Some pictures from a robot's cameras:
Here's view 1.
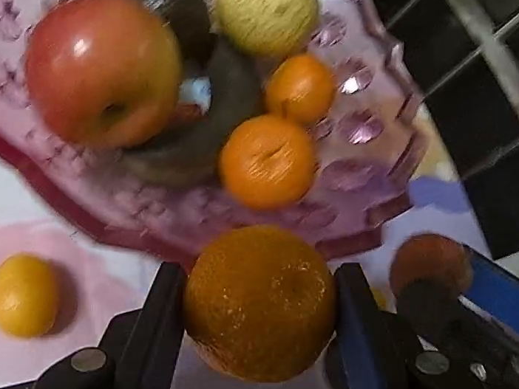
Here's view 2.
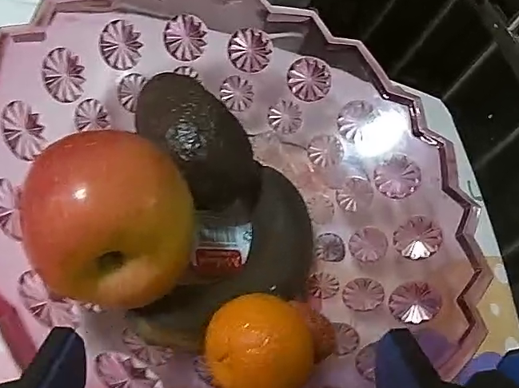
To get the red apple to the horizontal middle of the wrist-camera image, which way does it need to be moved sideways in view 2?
Right.
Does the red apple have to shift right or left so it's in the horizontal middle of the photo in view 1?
Right.
